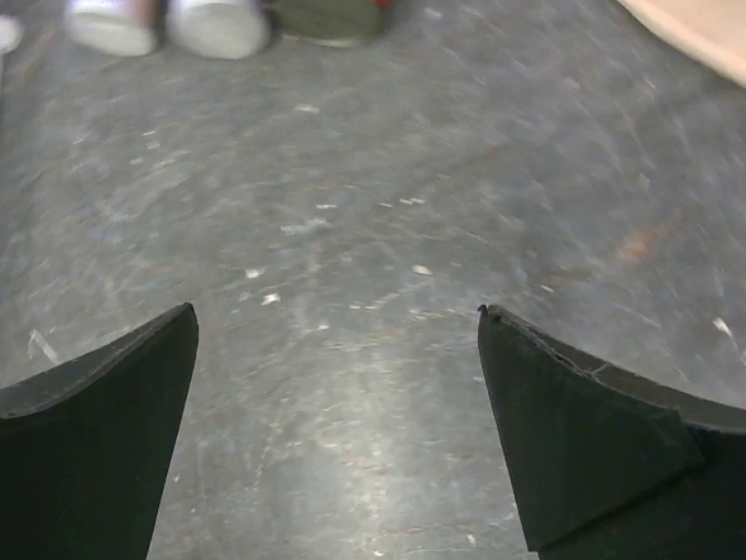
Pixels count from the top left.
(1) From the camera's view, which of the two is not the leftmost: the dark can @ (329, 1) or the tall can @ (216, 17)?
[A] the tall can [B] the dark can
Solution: B
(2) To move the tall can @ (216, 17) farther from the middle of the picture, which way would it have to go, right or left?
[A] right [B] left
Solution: B
